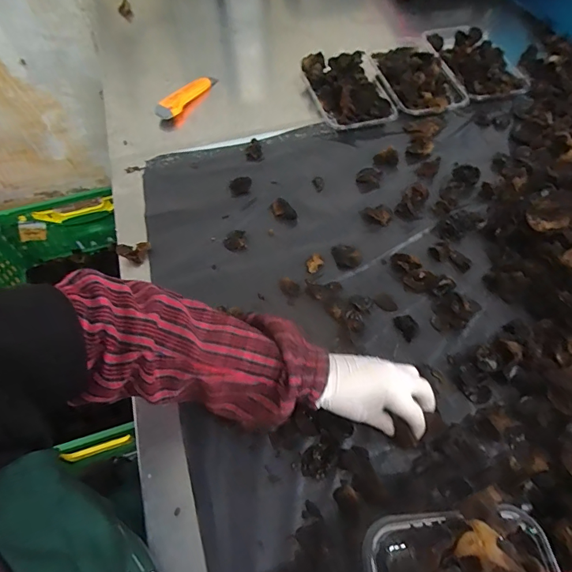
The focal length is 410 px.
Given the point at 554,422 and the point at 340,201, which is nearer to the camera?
the point at 554,422

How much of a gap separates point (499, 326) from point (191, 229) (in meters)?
0.431

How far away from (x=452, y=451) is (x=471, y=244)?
11.91 inches

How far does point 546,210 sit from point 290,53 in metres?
0.892

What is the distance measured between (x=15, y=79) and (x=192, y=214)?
120.5 centimetres

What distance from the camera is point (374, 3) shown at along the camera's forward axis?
1.074m

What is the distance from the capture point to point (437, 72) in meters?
0.771

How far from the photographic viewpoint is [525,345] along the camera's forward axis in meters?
0.484

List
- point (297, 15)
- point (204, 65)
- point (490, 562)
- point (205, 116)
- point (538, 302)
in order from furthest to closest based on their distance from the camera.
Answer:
point (297, 15), point (204, 65), point (205, 116), point (538, 302), point (490, 562)

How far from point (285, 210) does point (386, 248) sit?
15.8cm

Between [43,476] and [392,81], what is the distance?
0.806 meters

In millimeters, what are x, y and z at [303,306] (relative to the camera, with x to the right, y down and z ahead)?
(23, 27, 538)

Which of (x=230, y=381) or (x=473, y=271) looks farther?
(x=473, y=271)

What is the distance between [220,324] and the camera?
1.296ft

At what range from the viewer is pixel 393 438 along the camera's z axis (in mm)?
444

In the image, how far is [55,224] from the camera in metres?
1.071

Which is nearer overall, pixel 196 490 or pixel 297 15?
pixel 196 490

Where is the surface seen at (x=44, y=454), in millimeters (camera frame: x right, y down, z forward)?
(-139, 97, 238)

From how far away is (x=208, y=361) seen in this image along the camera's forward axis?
0.370 meters

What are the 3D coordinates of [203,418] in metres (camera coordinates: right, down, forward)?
(-0.091, 0.145, 0.452)

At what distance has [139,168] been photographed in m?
0.682

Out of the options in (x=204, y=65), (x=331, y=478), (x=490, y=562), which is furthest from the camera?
(x=204, y=65)

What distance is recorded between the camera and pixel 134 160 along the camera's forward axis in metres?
0.700
